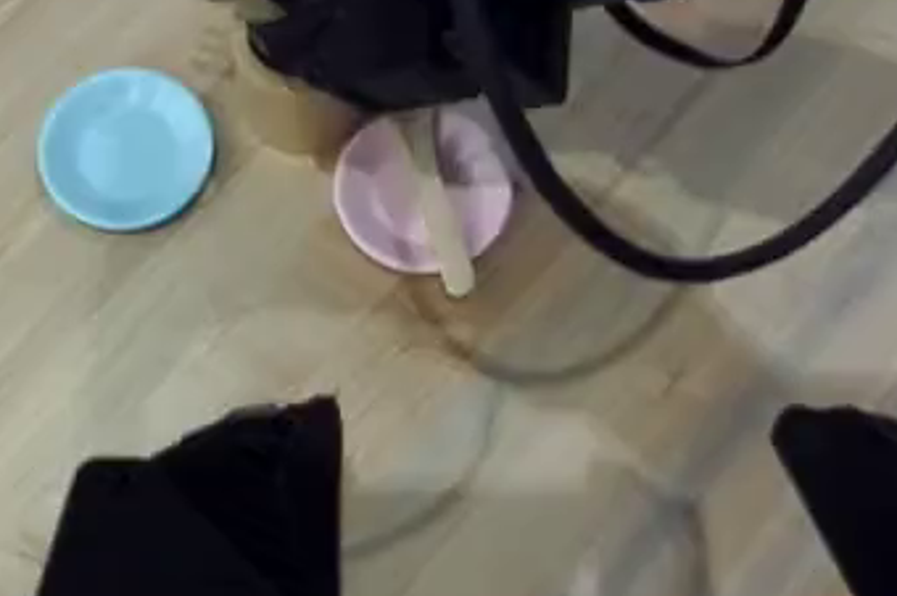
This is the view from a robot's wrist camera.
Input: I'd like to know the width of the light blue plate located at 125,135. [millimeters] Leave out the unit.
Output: 79
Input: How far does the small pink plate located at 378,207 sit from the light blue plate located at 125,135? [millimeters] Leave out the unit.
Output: 122
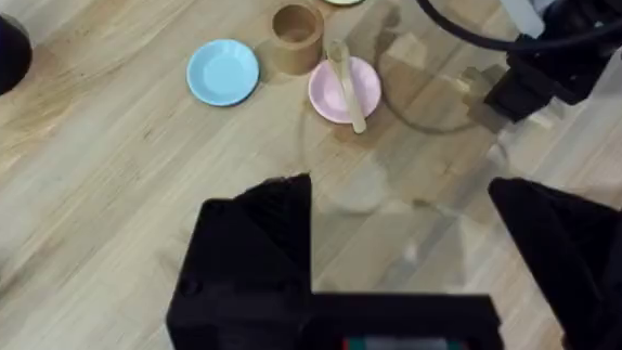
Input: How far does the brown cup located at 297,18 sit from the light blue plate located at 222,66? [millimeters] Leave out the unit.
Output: 100
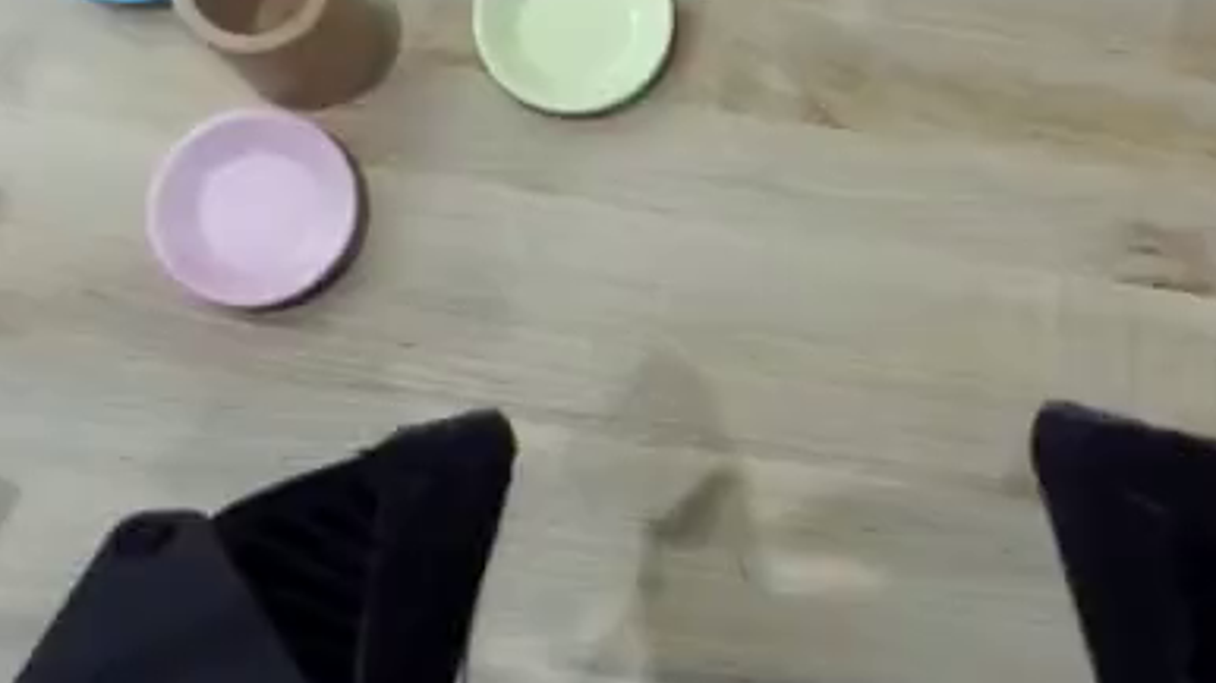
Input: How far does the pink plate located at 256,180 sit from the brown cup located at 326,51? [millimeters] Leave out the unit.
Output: 62
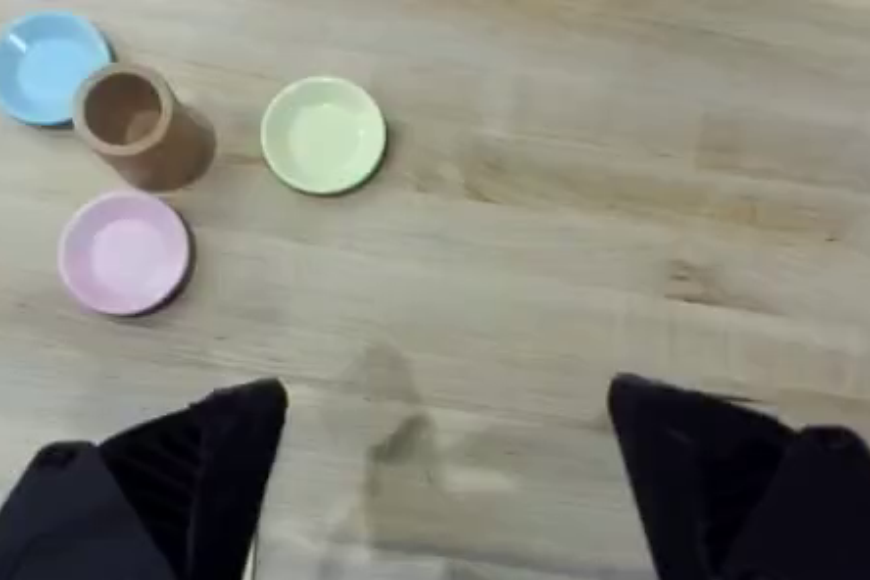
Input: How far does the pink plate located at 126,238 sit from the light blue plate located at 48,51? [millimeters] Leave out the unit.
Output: 141
